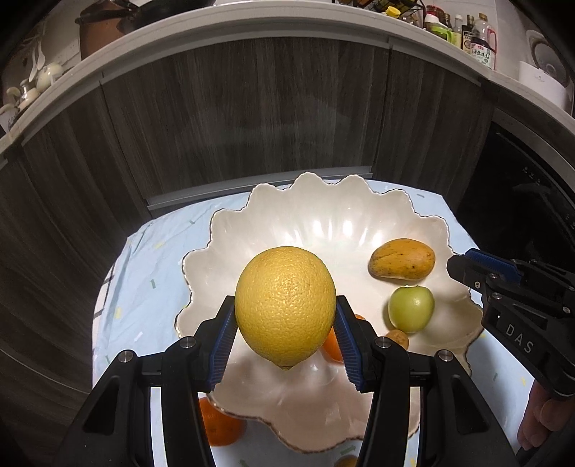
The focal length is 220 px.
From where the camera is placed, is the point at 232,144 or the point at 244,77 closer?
the point at 244,77

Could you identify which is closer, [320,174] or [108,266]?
[320,174]

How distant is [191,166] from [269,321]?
44.7cm

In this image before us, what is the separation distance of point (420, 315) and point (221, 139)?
1.465 feet

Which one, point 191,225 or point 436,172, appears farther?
point 436,172

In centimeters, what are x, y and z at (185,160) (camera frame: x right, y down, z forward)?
(-21.5, -18.3, 41.9)

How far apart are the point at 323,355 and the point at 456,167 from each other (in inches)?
29.15

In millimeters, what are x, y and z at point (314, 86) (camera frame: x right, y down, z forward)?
(58, -311, 350)

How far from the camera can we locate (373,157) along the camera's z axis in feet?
1.627

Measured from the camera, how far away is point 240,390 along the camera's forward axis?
13.5cm

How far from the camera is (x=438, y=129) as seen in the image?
437 mm

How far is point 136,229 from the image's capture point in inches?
20.39

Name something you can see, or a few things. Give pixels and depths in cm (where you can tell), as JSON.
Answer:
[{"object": "light blue cloth", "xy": [144, 287], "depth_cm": 23.7}, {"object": "orange", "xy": [332, 347]}, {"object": "mango", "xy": [403, 259], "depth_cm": 20.9}, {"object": "white scalloped bowl", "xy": [323, 223], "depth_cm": 27.3}, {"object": "small brown fruit", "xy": [397, 338]}, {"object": "dark appliance", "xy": [532, 201]}]

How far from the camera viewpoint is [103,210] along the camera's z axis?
0.441 m

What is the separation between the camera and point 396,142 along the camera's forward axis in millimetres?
467

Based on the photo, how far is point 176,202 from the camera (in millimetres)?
477

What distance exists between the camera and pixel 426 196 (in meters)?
0.329
